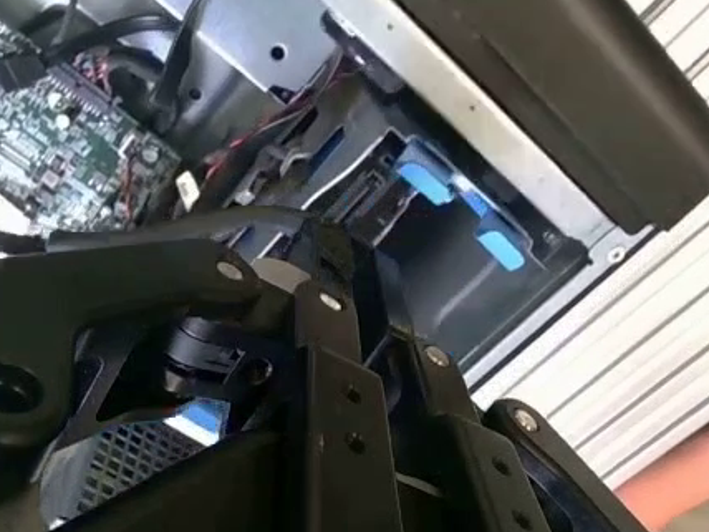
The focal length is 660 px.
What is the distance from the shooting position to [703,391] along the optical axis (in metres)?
0.443

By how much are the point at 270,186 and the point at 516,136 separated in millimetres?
87

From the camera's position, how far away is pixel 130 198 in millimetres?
312

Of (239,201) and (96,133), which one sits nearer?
(239,201)

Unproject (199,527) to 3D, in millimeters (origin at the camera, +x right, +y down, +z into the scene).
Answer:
(-17, 28, 68)

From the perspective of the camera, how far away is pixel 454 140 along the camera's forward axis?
18.2 centimetres

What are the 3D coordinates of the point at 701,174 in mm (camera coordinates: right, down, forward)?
(91, -24, 177)

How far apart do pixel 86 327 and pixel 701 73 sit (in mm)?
351

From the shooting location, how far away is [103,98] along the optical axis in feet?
0.941

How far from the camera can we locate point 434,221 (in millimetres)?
281

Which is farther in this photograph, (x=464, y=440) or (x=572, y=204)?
(x=572, y=204)

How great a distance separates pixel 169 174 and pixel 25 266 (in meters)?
0.231

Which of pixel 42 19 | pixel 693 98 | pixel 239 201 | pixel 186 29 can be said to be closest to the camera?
pixel 693 98

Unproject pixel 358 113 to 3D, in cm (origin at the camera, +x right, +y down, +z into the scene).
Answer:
(0.1, -4.7, 20.7)

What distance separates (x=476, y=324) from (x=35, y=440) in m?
0.171

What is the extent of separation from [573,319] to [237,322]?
33.4cm

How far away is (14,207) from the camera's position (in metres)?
0.305

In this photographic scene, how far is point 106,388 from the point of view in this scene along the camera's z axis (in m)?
0.092

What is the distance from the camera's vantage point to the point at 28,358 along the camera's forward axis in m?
0.070

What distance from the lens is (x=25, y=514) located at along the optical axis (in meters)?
0.065

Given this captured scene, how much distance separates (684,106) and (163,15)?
20.5 cm

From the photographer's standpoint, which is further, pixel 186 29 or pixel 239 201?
pixel 239 201

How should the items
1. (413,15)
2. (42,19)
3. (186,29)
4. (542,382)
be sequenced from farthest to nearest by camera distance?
(542,382), (42,19), (186,29), (413,15)
